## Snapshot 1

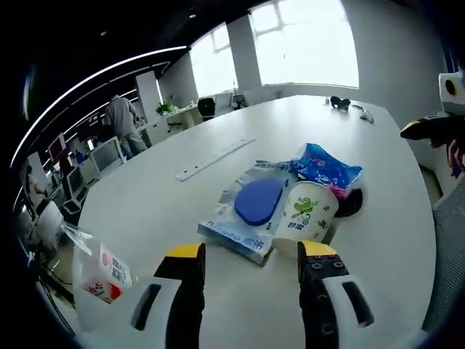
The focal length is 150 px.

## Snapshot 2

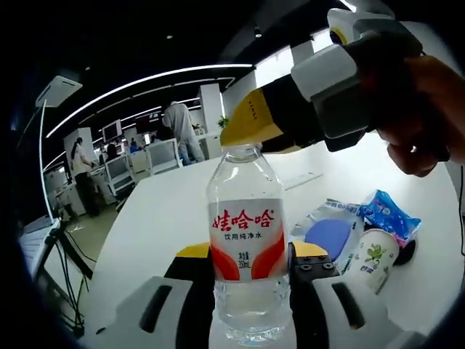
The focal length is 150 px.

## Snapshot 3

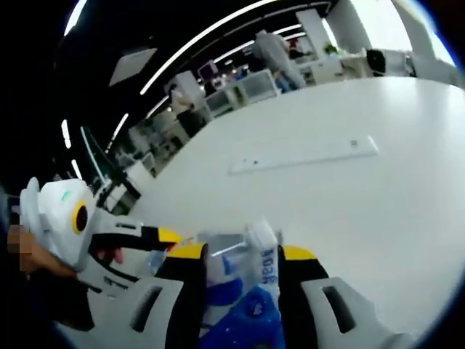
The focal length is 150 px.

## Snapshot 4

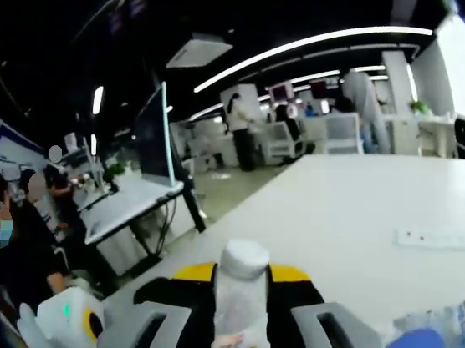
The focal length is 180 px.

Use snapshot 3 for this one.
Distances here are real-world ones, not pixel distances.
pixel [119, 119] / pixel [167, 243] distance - 583.0 cm
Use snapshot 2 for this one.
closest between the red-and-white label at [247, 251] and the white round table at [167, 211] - the red-and-white label
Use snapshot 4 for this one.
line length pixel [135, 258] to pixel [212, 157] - 337.5 cm
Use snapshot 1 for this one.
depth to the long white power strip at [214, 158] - 45.0 cm
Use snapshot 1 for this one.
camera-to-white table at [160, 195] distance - 33.7 cm
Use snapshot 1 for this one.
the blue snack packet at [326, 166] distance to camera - 25.1 cm
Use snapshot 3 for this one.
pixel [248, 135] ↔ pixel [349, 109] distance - 30.4 cm
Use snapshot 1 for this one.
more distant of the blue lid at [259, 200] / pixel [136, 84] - pixel [136, 84]
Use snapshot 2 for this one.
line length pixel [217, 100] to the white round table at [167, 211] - 557.0 cm
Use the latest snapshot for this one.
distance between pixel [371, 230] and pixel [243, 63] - 450.4 cm
